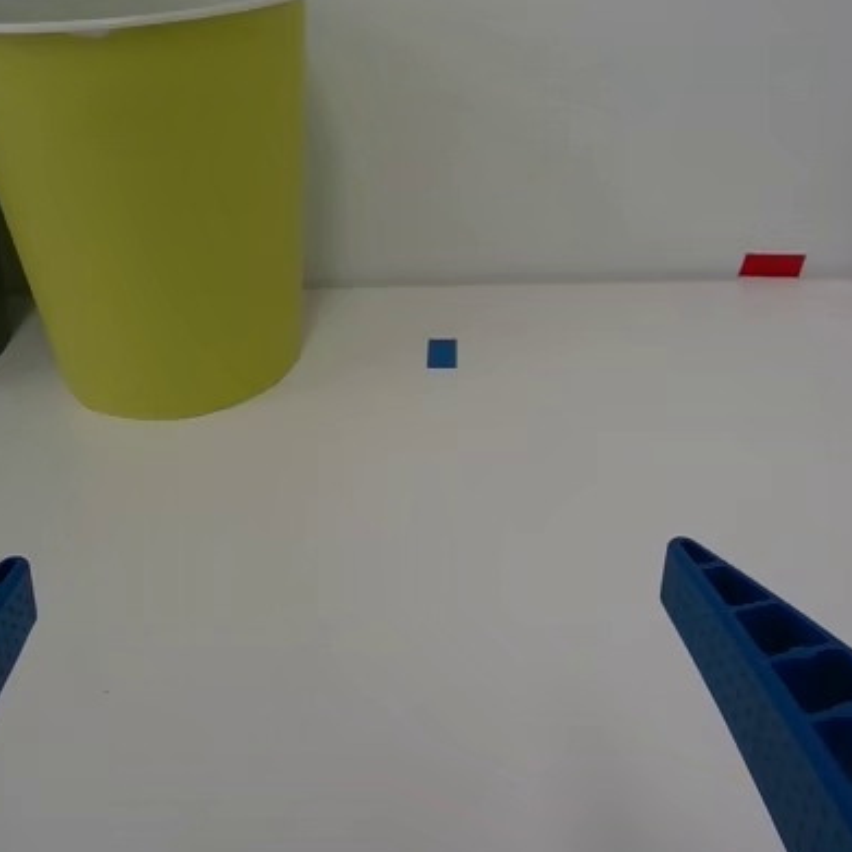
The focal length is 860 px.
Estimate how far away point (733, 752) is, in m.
0.30
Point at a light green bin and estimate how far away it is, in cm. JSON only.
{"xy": [157, 205], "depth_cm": 43.4}
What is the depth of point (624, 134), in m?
0.58
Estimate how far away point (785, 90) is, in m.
0.56
